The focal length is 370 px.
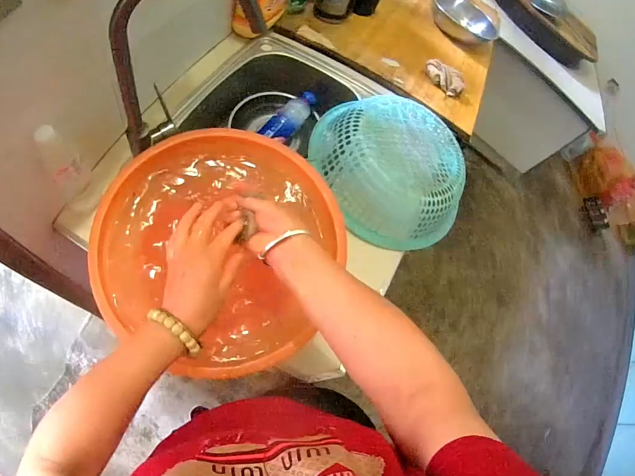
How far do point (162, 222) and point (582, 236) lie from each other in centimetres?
234.9

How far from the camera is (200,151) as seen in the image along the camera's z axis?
557 millimetres

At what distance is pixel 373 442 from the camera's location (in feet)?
0.906

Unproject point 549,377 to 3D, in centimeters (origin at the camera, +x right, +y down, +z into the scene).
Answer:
(117.7, 64.6, 149.0)

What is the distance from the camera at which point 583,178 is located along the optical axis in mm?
2004

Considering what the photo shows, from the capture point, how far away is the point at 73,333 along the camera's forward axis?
1060mm

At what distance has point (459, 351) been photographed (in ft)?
4.785

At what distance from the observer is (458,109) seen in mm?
875

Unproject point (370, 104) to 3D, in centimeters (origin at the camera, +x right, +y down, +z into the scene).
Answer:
(10.2, -25.9, 67.4)

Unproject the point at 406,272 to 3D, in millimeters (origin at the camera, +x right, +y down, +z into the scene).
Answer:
(378, 142, 1545)

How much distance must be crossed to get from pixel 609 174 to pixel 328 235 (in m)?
2.546

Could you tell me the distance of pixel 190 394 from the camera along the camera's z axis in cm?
112.2

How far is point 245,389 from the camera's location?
3.848ft

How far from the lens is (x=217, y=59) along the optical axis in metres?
0.756

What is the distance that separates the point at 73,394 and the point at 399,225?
58.4 cm
